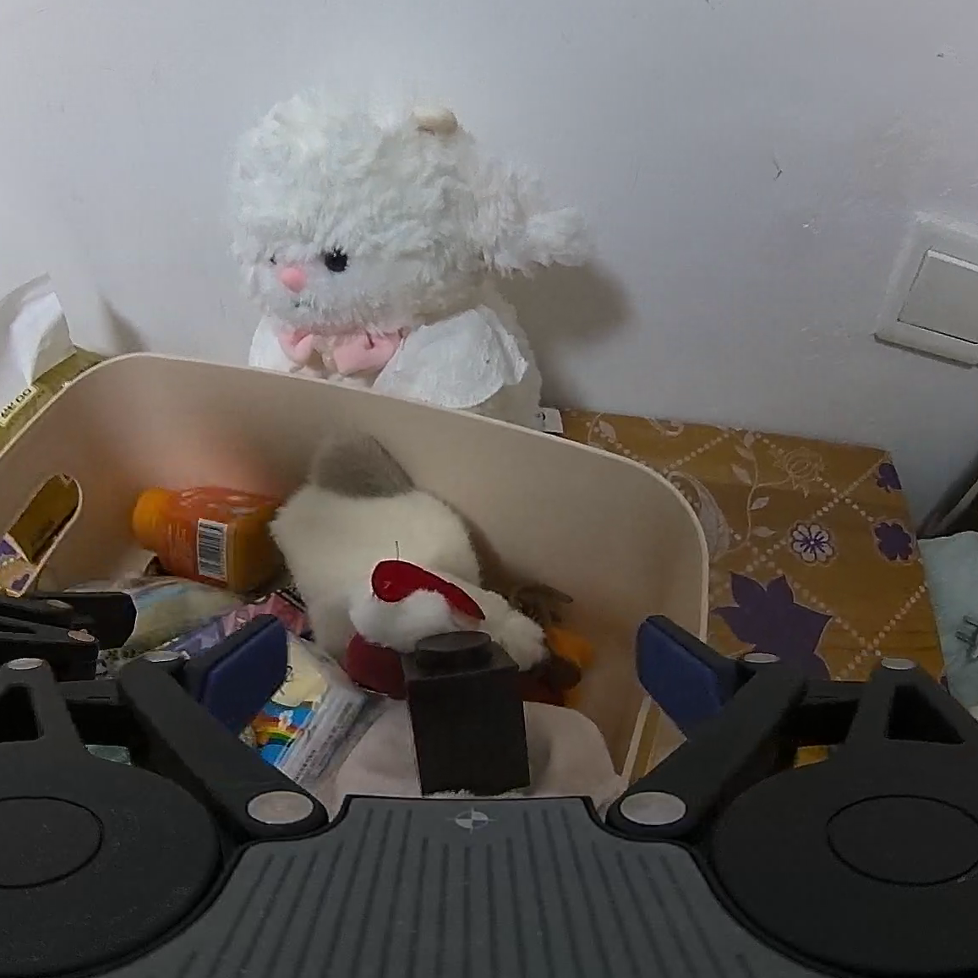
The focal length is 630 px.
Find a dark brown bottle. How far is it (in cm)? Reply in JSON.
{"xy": [472, 718], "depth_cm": 17.1}
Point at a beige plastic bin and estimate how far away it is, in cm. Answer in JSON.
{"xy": [679, 510], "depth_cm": 21.1}
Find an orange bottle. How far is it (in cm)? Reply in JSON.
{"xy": [204, 532], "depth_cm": 28.8}
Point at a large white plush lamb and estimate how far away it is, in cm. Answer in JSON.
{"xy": [382, 264], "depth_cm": 23.5}
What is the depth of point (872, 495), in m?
0.359
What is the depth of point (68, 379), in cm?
35.0
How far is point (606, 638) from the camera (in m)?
0.277
